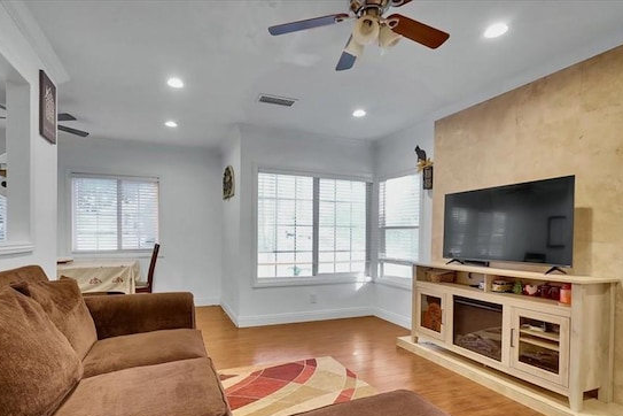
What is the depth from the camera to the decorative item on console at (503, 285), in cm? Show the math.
Edge pixels: (491, 285), (513, 285)
Physical size parallel to the image plane ≈ 18.4 cm
Size in pixels = 513 − 491 = 22 px
Focal length ≈ 330 px
Distance = focal length × physical size / size in pixels = 330 × 18.4 / 22 = 276.0 cm
